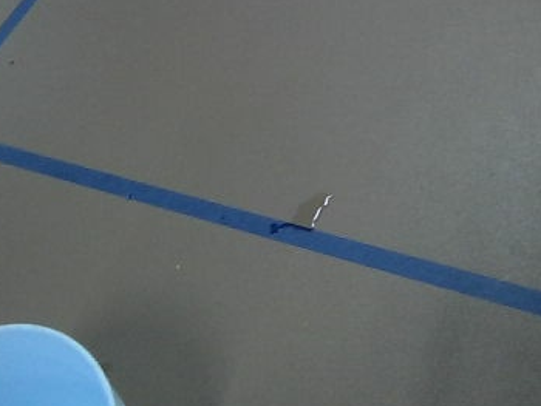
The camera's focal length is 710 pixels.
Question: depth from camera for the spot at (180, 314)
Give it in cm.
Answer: The spot at (180, 314) sits about 29.5 centimeters away.

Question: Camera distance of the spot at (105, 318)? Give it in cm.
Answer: The camera is 29.8 centimeters from the spot at (105, 318).

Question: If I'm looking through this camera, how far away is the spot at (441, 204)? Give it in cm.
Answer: About 30.7 centimeters from the camera.

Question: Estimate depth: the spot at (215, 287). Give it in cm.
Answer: About 29.9 centimeters from the camera.

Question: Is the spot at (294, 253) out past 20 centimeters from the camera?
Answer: yes

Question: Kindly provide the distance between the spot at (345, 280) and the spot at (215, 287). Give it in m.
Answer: Just about 0.054 meters.

